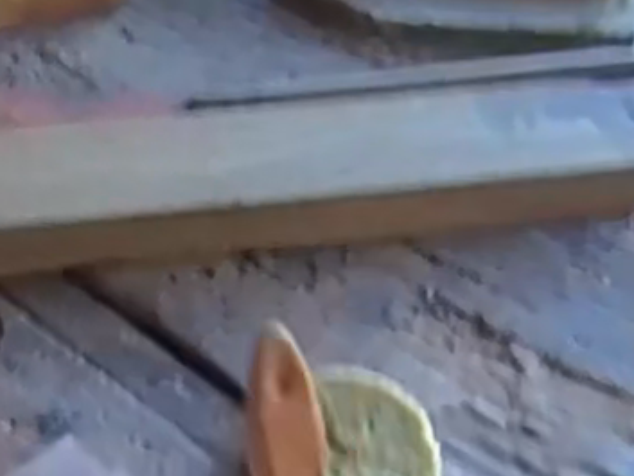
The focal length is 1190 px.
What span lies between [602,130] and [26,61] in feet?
1.103

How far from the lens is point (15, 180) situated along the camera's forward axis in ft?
1.955

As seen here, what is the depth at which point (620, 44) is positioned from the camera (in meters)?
0.750

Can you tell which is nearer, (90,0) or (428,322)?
(428,322)

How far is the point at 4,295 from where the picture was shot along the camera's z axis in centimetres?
58.4

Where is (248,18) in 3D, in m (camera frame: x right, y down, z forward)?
(-0.045, -0.144, 0.777)

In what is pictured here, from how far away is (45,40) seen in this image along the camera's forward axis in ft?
2.360

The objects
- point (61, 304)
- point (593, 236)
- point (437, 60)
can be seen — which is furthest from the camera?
point (437, 60)

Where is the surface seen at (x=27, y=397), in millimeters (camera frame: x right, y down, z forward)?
(-134, 75, 548)

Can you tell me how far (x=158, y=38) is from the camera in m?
0.732

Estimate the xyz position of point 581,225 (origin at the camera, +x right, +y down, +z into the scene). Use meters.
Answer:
(0.142, -0.007, 0.668)

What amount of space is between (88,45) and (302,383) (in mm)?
440

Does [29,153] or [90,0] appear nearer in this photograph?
[29,153]

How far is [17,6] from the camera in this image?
0.692 meters

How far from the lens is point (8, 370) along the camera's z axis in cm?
55.7

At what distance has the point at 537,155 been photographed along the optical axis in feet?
2.099

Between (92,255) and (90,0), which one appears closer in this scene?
(92,255)

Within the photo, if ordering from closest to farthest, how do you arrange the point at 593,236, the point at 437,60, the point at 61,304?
the point at 61,304 < the point at 593,236 < the point at 437,60

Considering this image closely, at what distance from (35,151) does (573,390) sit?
0.296 m

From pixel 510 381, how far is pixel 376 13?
269 mm

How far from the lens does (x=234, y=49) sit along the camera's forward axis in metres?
0.741

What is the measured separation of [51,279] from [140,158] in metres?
0.078

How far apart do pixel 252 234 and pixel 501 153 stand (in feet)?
0.465
